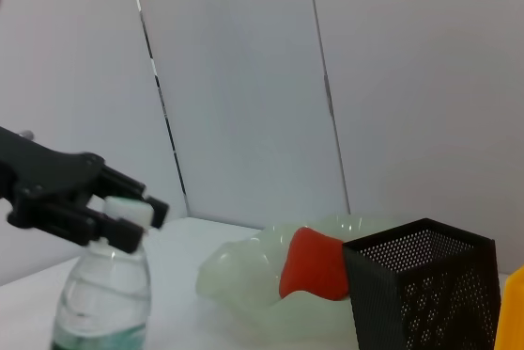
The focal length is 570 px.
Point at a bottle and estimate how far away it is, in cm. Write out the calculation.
Position in the image: (103, 307)
Edges: (55, 319), (145, 335)
Size in the image = √((145 − 55)² + (335 − 319)²) = 91 px
Actual size ≈ 5.8 cm
Depth = focal length × actual size / size in the image = 570 × 5.8 / 91 = 36.3 cm
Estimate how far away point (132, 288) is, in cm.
37.8
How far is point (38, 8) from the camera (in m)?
0.831
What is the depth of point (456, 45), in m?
0.504
